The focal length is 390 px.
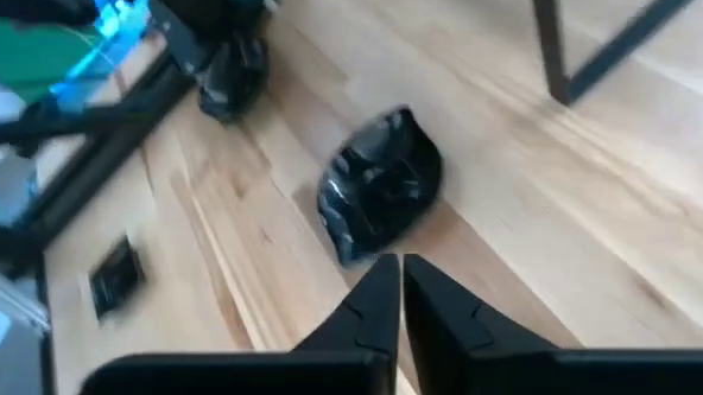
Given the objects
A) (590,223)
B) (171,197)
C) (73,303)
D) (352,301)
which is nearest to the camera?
(352,301)

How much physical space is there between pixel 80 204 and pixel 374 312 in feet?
1.72

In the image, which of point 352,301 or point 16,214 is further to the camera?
point 16,214

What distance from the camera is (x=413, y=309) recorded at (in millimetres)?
85

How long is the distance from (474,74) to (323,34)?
0.16m

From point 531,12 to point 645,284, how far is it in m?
0.19

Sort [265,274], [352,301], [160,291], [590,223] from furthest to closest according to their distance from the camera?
[160,291]
[265,274]
[590,223]
[352,301]

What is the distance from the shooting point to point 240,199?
0.35 m

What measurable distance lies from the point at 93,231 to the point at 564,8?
1.674 ft

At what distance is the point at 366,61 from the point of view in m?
0.33

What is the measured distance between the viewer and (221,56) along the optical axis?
388mm

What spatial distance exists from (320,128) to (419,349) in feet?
0.86

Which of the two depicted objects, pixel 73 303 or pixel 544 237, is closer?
pixel 544 237

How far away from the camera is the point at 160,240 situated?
1.259 ft

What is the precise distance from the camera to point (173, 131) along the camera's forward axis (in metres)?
0.44

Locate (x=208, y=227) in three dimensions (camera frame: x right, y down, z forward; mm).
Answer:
(-129, 27, 355)

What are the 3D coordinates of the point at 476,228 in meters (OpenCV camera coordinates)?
(0.076, 0.019, 0.231)

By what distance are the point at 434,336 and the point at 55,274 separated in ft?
1.76

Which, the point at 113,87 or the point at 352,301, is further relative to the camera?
the point at 113,87

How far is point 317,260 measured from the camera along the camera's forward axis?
282mm

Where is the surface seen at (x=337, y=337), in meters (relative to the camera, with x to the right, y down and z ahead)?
(-0.002, 0.022, 0.061)

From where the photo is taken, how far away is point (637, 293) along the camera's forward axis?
0.593 ft

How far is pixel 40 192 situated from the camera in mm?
499
